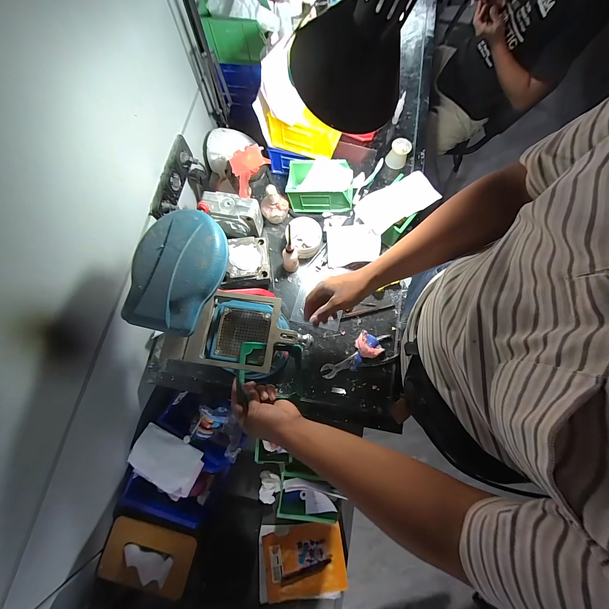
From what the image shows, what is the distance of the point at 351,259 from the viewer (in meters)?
0.673

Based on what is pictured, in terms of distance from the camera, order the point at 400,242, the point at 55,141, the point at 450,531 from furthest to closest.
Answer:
the point at 55,141 → the point at 400,242 → the point at 450,531

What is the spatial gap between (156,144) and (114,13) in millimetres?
263

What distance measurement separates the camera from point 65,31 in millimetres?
505

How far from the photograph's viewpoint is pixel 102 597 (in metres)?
0.554

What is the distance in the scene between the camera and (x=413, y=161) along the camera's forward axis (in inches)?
30.44

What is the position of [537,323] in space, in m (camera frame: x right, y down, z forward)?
(0.219, 0.018, 0.240)

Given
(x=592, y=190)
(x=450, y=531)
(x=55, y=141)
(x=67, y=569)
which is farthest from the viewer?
(x=55, y=141)

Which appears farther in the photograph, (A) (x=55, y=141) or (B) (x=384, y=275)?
(A) (x=55, y=141)

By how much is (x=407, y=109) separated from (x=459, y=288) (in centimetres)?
77.9

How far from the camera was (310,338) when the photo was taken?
1.517 feet

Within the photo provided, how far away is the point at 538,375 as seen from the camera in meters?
0.217

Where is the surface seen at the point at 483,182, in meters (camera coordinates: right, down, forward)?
(0.265, -0.180, 0.380)

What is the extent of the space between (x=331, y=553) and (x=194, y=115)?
1.239m

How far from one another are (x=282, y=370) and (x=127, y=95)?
0.778m

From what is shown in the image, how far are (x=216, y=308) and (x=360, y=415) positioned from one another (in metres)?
0.412

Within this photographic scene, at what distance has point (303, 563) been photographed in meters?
0.660

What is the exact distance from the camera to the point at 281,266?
69.5 cm

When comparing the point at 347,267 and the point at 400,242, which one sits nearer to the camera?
the point at 400,242

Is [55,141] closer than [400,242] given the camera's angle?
No

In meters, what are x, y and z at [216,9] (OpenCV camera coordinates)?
(-0.207, -0.693, 0.602)

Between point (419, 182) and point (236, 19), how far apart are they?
0.552 meters

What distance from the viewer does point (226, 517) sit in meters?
0.638
